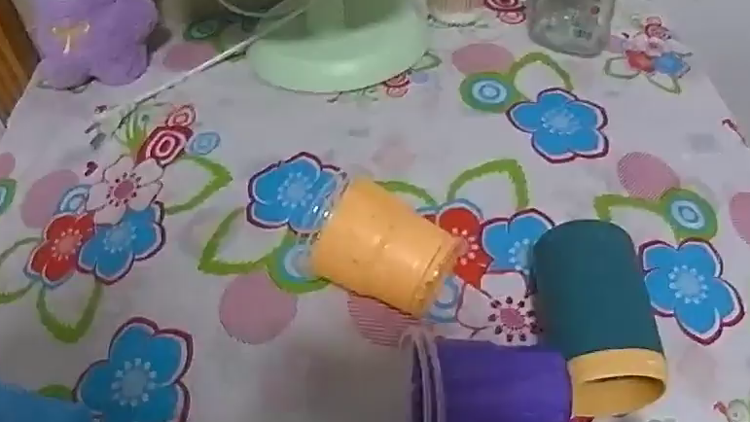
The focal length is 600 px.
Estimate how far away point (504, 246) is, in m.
0.40
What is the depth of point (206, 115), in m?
0.50
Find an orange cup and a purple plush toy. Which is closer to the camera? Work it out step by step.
Orange cup: pixel (372, 242), depth ≈ 33.7 cm
Purple plush toy: pixel (95, 17), depth ≈ 48.4 cm
Depths: 33.7 < 48.4
Answer: orange cup
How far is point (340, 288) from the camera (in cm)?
39.0
